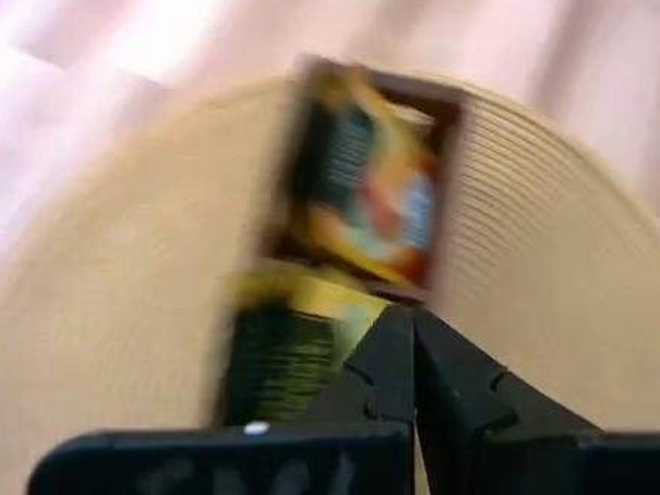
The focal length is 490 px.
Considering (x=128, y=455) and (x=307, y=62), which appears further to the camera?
(x=307, y=62)

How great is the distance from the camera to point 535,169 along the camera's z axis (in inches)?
9.81

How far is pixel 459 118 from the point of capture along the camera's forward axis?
0.629ft

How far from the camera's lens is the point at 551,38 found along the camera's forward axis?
0.897 feet

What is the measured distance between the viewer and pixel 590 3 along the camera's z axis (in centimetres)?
28.1

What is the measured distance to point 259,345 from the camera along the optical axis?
146mm

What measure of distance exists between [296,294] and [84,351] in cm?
12.5

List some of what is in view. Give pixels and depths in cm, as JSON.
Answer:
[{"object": "orange-red sachet", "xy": [367, 179], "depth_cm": 17.3}, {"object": "yellow-green sachet", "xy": [280, 351], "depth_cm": 14.7}]

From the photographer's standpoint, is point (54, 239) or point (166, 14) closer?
point (54, 239)

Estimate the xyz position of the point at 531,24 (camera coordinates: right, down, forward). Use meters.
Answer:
(0.119, -0.131, 0.276)

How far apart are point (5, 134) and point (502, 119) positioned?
0.25 m

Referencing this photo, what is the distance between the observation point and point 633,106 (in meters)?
0.26

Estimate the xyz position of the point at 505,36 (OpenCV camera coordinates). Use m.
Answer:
(0.102, -0.122, 0.273)

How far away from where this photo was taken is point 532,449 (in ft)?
0.15

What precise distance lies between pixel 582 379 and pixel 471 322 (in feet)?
0.20

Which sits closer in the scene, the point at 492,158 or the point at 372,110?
the point at 372,110

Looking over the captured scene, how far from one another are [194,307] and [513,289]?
152 mm

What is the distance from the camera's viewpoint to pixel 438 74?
0.26 meters
